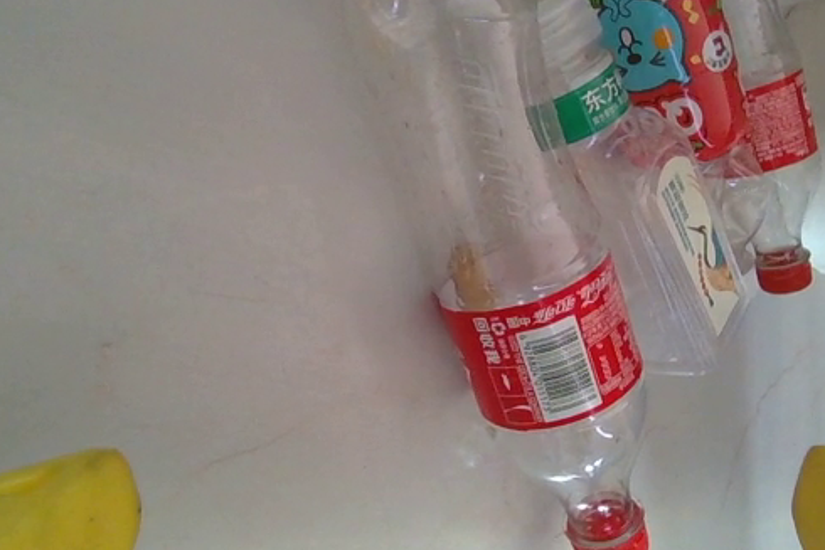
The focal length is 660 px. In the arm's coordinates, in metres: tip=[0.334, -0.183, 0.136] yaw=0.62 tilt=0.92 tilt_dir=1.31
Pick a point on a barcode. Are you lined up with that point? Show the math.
Barcode: pixel (559, 364)
Going straight down, the gripper lands at: (153, 395)
Gap right in the image: about 0.105 m
Gap up in the image: about 0.004 m
Image right, in the arm's axes = (cos(yaw), sin(yaw)) = (cos(0.62), sin(0.62)) = (0.814, 0.581)
Image up, in the arm's axes = (-sin(yaw), cos(yaw)) = (-0.581, 0.814)
Move = gap right * image right + gap up * image up = 0.105 * (0.814, 0.581) + 0.004 * (-0.581, 0.814) = (0.083, 0.064) m
New position = tip + move = (0.334, -0.183) + (0.083, 0.064) = (0.417, -0.119) m
Length of the move = sqrt(0.083^2 + 0.064^2) = 0.105 m
Lined up (within 0.02 m)? 0.105 >= 0.02, so no
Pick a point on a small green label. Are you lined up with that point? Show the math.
Small green label: pixel (593, 106)
Going straight down, the gripper lands at: (153, 395)
Gap right in the image: about 0.138 m
Gap up in the image: about 0.095 m
Image right, in the arm's axes = (cos(yaw), sin(yaw)) = (cos(0.62), sin(0.62)) = (0.814, 0.581)
Image up, in the arm's axes = (-sin(yaw), cos(yaw)) = (-0.581, 0.814)
Move = gap right * image right + gap up * image up = 0.138 * (0.814, 0.581) + 0.095 * (-0.581, 0.814) = (0.057, 0.158) m
New position = tip + move = (0.334, -0.183) + (0.057, 0.158) = (0.391, -0.025) m
Length of the move = sqrt(0.057^2 + 0.158^2) = 0.168 m
Lined up (within 0.02 m)? 0.168 >= 0.02, so no
